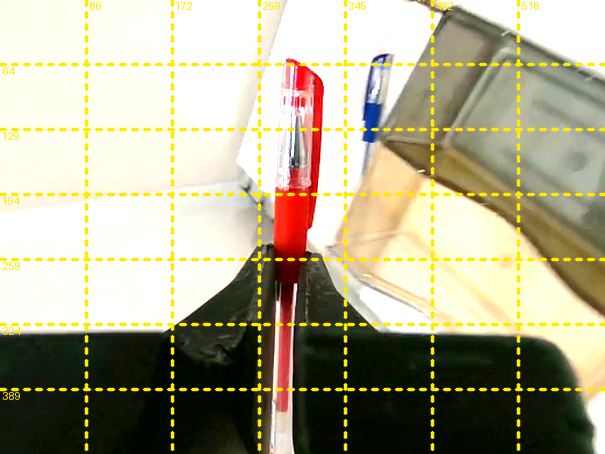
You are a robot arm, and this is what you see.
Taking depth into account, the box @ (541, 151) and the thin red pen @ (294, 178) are 18.9 centimeters apart.
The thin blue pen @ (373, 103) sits 33.1 centimeters from the camera.
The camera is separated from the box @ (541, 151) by 25.5 centimeters.
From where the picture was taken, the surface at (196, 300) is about 39.4 centimeters away.
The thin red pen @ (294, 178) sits 12.9 centimeters from the camera.
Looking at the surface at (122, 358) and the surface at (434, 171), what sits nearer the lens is the surface at (122, 358).
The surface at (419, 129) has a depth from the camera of 27.4 centimeters.
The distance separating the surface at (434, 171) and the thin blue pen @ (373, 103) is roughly 8.6 centimeters.
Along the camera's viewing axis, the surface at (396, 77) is 32.3 centimeters out.
